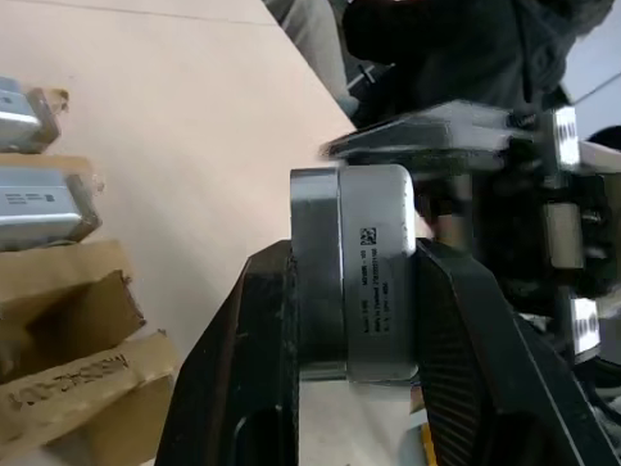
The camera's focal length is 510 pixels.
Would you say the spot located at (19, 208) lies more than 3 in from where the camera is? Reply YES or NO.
YES.
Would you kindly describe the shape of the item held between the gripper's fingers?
It is a boxy, elongated block with rounded edges on one side.
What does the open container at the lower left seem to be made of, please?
It seems to be made of brown cardboard.
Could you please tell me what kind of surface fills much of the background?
It is a plain, pale tabletop or similar flat work surface.
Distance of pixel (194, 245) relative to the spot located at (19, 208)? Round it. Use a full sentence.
Pixel (194, 245) lies at a distance from the spot located at (19, 208) of about 6 in.
